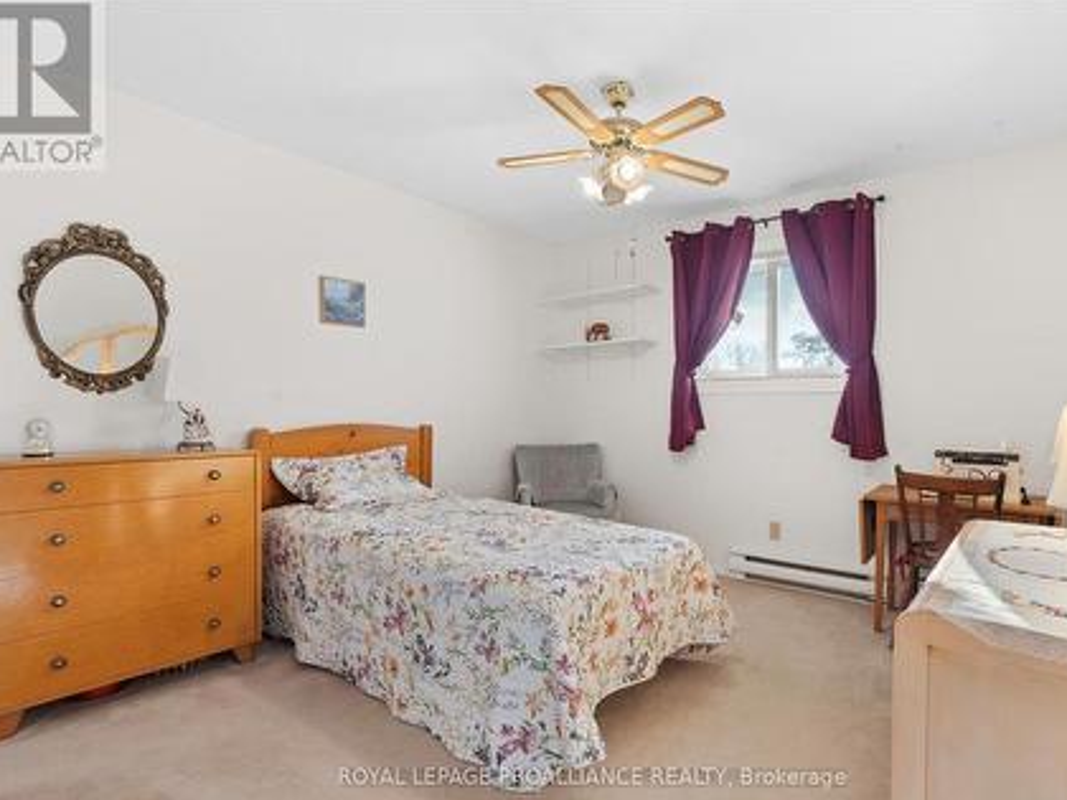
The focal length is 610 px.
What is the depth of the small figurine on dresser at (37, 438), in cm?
238.1
